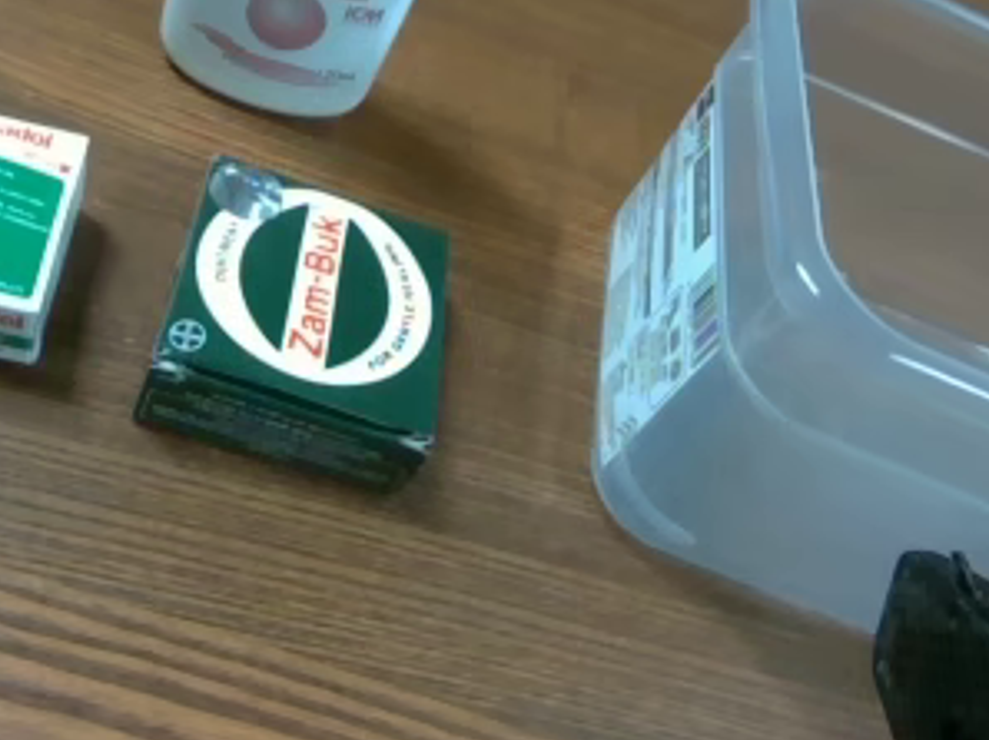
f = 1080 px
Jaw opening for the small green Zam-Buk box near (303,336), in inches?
I'd put it at 2.4 in.
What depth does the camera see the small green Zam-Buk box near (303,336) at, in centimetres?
It's 23.3 cm away.
